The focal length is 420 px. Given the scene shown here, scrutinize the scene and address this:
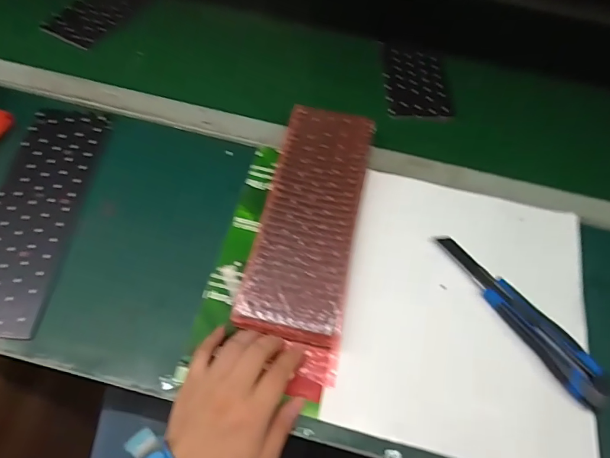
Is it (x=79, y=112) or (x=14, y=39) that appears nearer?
(x=79, y=112)

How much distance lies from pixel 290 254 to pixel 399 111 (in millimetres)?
284

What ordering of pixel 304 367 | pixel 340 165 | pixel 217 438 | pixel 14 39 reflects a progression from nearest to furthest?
1. pixel 217 438
2. pixel 304 367
3. pixel 340 165
4. pixel 14 39

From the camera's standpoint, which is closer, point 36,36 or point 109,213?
point 109,213

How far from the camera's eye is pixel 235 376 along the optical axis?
1.132ft

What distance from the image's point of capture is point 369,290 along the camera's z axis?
19.48 inches

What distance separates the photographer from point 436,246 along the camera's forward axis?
47.1cm

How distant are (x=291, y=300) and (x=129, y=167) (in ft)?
0.824

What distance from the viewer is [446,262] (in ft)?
1.514

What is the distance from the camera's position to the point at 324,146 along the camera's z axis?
19.88 inches

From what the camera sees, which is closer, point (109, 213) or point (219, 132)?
point (109, 213)

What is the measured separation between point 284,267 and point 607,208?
0.384 meters

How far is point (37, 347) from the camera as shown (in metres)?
0.395

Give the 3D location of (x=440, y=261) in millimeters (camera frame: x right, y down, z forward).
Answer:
(149, 36, 465)

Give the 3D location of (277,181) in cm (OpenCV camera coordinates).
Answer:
(-3.1, -5.4, 47.4)

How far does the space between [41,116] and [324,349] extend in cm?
44.0

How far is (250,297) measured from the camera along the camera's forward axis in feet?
1.334

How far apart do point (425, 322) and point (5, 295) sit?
43.1cm

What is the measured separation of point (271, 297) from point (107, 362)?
16.8 cm

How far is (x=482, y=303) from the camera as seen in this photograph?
0.441 metres

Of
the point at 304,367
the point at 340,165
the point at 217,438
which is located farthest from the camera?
the point at 340,165

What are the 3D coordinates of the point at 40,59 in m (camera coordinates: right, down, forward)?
(-0.781, -0.500, 1.241)

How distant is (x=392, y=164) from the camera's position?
0.543 meters
